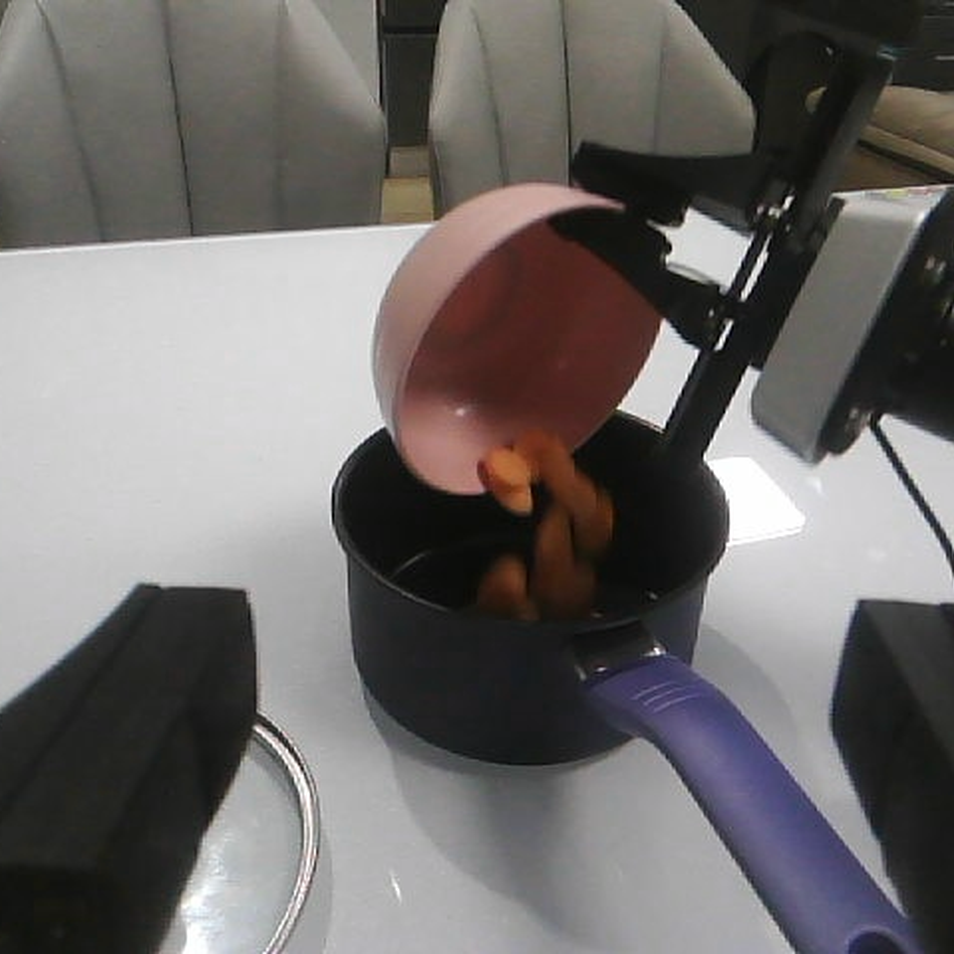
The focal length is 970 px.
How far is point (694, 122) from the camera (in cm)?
138.1
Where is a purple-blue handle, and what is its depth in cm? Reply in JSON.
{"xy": [827, 905], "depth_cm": 25.3}
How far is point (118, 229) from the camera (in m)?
1.256
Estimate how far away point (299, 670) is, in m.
0.443
